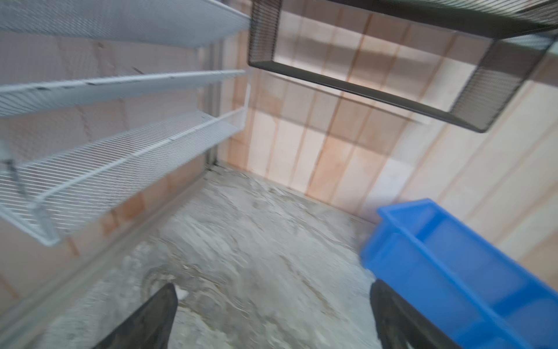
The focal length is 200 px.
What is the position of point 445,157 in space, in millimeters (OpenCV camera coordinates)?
(347, -42, 393)

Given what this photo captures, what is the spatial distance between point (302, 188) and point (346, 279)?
0.239m

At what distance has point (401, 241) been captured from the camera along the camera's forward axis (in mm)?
295

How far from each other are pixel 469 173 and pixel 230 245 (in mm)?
485

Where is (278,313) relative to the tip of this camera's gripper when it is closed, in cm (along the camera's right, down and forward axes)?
(0.8, 12.3, 17.7)

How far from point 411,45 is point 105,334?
582 millimetres

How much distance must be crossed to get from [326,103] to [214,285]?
1.245 ft

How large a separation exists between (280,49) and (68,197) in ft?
1.306

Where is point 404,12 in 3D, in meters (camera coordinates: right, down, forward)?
(0.176, -0.210, 0.264)

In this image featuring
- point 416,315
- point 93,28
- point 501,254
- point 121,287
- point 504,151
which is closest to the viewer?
point 416,315

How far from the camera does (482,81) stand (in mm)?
267

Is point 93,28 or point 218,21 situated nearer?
point 93,28

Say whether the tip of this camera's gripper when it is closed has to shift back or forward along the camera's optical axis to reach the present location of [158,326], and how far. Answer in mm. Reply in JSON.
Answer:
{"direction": "back", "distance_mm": 17}

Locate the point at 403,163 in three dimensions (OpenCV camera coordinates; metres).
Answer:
(0.281, -0.031, 0.422)

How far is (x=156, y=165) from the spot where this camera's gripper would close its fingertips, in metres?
0.196

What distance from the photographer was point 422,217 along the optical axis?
14.99 inches

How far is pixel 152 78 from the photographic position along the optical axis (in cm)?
17.2

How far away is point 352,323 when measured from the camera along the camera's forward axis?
28.2 centimetres

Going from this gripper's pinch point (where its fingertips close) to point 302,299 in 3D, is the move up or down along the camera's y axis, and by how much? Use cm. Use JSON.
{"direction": "down", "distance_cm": 11.7}

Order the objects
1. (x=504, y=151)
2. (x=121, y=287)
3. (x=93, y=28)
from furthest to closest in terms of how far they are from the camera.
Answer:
(x=504, y=151) → (x=121, y=287) → (x=93, y=28)

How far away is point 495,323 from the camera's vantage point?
20.6 cm

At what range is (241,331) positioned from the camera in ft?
0.808

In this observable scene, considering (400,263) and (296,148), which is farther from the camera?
(296,148)

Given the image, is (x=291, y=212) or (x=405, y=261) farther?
(x=291, y=212)

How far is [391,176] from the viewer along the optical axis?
0.439m

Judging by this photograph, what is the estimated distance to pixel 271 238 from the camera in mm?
369

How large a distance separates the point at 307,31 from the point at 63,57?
0.359 metres
